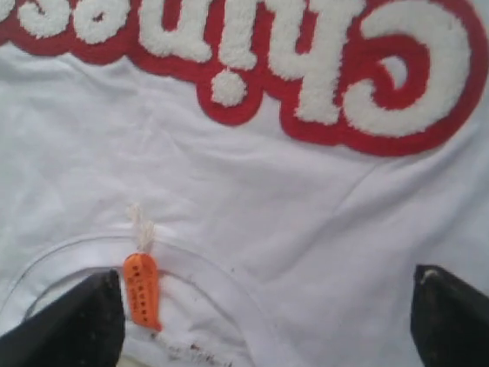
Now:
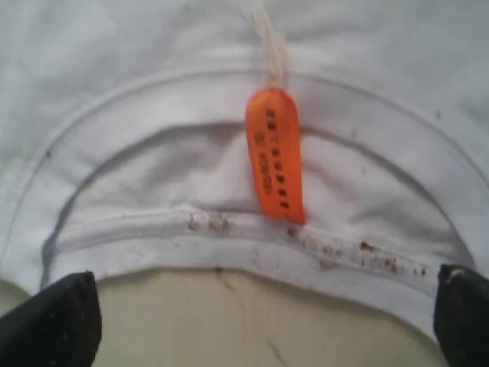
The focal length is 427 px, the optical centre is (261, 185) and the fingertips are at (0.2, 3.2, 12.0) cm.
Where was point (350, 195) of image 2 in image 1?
[188, 313]
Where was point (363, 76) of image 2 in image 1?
[193, 245]
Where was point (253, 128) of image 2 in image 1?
[126, 275]
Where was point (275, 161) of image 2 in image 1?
[140, 293]
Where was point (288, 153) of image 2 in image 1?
[148, 288]
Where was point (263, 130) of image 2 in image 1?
[131, 276]
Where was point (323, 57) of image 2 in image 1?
[171, 233]
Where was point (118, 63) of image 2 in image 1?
[65, 228]
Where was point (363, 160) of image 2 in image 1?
[195, 293]
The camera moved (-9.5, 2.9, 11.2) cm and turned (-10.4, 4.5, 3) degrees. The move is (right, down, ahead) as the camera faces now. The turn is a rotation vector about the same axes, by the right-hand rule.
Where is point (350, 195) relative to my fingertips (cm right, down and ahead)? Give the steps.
In image 1: (188, 313)
Lens distortion: small
Without the rotation = (188, 313) rotated by (10.4, -4.5, -3) degrees = (161, 238)
Disparity in x = 161 - 350 = -189 px
Pixels from centre = 161 - 261 = -100 px
Depth = (focal length · move right - pixels from centre · move ahead) / disparity = (427 · (-9.5) - (-100) · 11.2) / (-189) = (-4056.5 - (-1120)) / (-189) = -2936.5 / (-189) = 15.5 cm
Right of the camera = (x - centre x) · depth / focal length = (350 - 261) · 15.5 / 427 = 3.2 cm
Down from the camera = (y - centre y) · depth / focal length = (195 - 185) · 15.5 / 427 = 0.4 cm
Offset = (right, down, depth) - fingertips = (3.2, 0.4, 15.5) - (0.2, 3.2, 12.0) = (3.0, -2.8, 3.5) cm
Is that point where the fingertips would close? no
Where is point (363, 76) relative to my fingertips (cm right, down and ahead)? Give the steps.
In image 1: (193, 245)
Lens distortion: small
Without the rotation = (193, 245) rotated by (10.4, -4.5, -3) degrees = (160, 172)
Disparity in x = 160 - 363 = -203 px
Pixels from centre = 160 - 261 = -101 px
Depth = (focal length · move right - pixels from centre · move ahead) / disparity = (427 · (-9.5) - (-101) · 11.2) / (-203) = (-4056.5 - (-1131.2)) / (-203) = -2925.3 / (-203) = 14.4 cm
Right of the camera = (x - centre x) · depth / focal length = (363 - 261) · 14.4 / 427 = 3.4 cm
Down from the camera = (y - centre y) · depth / focal length = (76 - 185) · 14.4 / 427 = -3.7 cm
Offset = (right, down, depth) - fingertips = (3.4, -3.7, 14.4) - (0.2, 3.2, 12.0) = (3.2, -6.9, 2.4) cm
Is that point where the fingertips would close? no
